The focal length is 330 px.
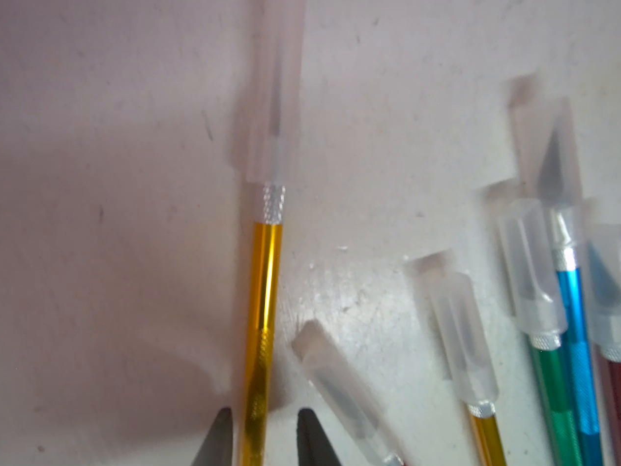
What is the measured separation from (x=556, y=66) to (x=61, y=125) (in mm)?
133

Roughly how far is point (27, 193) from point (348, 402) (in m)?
0.107

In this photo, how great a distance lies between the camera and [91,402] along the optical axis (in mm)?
84

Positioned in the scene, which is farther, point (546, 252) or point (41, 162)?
point (546, 252)

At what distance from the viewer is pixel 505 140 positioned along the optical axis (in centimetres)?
10.5

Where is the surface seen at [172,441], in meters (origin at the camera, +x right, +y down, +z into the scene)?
(-0.042, 0.060, 0.094)

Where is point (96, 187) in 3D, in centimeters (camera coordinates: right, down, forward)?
(-5.3, -1.0, 7.5)

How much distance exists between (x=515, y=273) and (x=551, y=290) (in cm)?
1.2

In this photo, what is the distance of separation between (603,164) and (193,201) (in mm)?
126

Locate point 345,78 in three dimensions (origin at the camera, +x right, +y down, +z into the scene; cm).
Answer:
(0.8, -3.7, 8.8)

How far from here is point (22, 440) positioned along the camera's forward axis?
81 mm

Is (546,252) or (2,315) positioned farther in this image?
(546,252)

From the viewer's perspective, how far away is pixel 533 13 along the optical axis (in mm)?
99

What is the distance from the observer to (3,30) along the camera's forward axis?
6.4 centimetres

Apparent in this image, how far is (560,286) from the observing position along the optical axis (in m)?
0.117

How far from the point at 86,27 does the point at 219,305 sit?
7.0cm

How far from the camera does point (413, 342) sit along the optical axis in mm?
112

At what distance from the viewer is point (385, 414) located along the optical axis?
11.4 cm

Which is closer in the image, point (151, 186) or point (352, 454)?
point (151, 186)

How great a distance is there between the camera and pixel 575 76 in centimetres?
10.8
